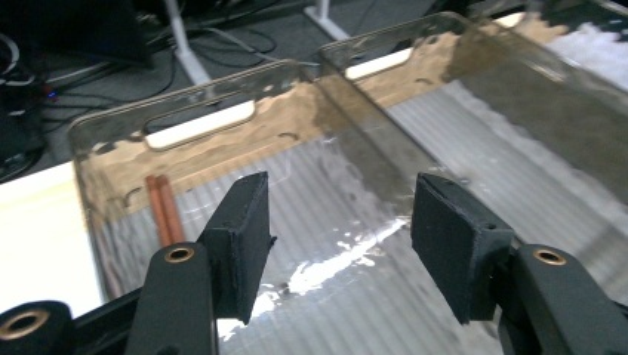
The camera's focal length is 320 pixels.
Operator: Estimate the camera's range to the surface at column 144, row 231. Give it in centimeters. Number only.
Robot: 22.9
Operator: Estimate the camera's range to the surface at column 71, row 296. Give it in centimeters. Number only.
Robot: 20.8
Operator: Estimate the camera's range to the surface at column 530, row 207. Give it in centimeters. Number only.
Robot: 26.1
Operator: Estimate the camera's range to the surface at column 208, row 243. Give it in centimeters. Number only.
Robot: 7.3
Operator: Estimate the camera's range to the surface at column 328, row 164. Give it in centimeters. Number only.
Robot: 25.9
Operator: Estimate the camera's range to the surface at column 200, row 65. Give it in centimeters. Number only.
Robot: 139.9
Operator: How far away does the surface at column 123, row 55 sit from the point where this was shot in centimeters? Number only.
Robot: 122.1
